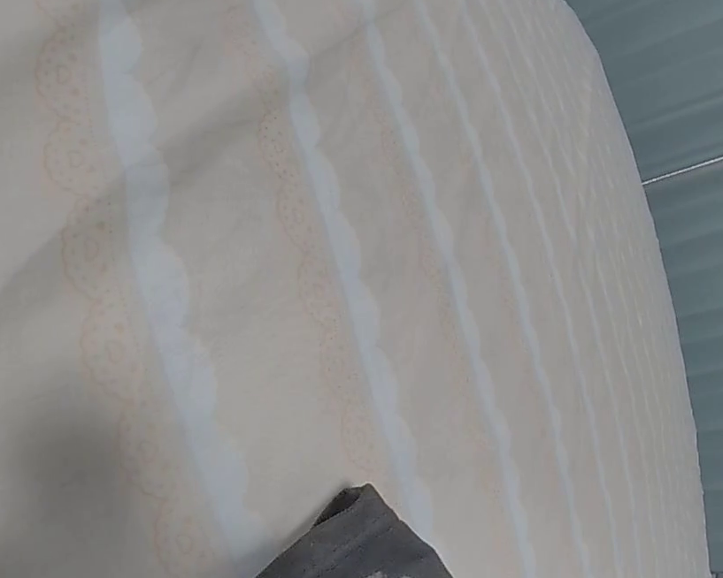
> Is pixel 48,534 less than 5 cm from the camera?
no
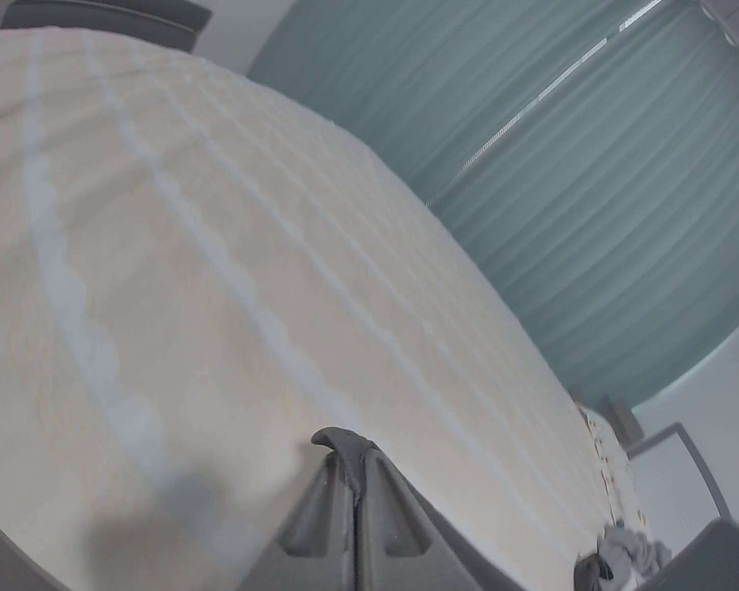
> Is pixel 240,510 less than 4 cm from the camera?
no
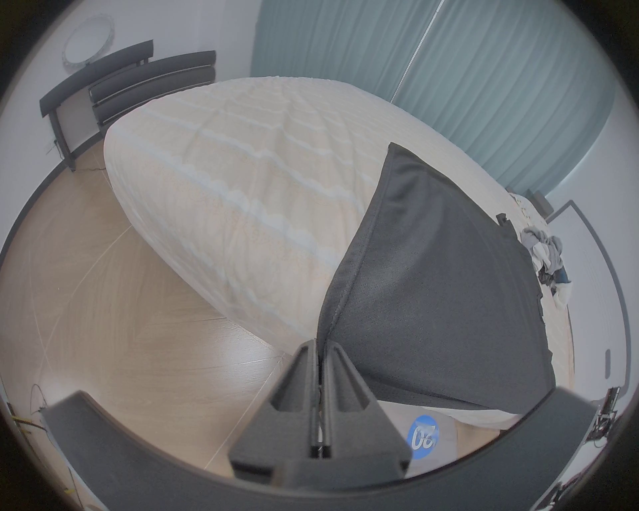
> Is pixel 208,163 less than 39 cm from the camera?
yes
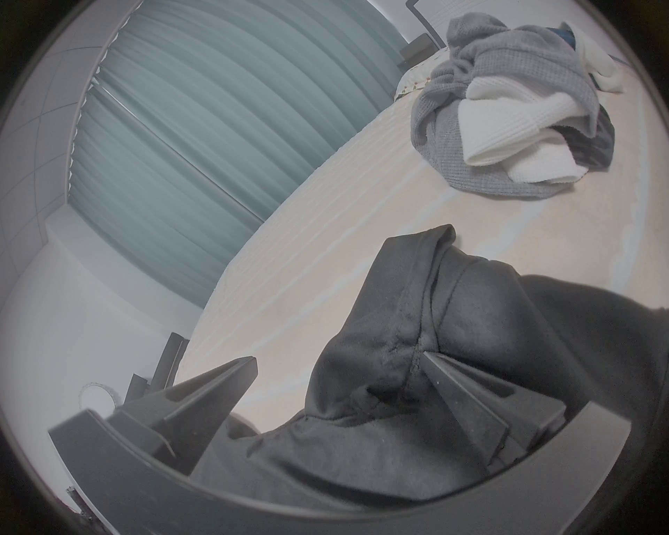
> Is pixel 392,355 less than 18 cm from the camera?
yes
